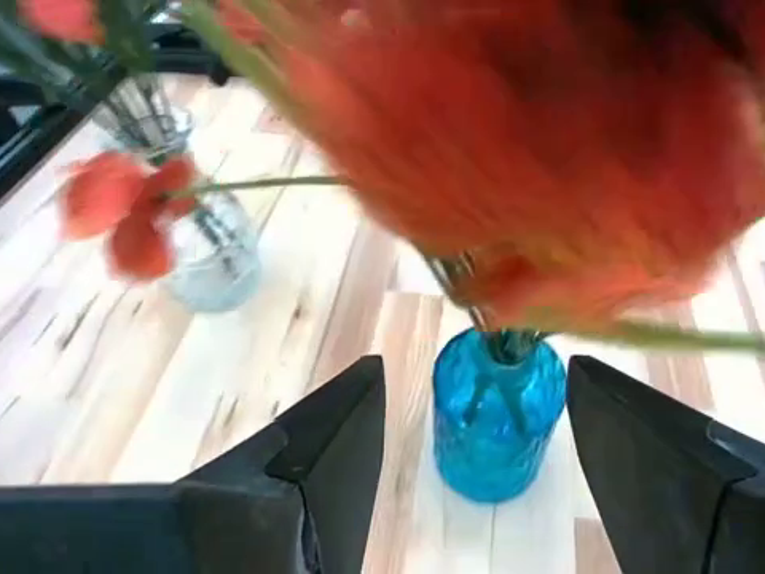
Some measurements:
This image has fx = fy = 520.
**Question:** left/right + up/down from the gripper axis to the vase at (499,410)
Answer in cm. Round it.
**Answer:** 2 cm right, 7 cm down

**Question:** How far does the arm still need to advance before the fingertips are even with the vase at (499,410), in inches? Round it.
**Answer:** 4 in

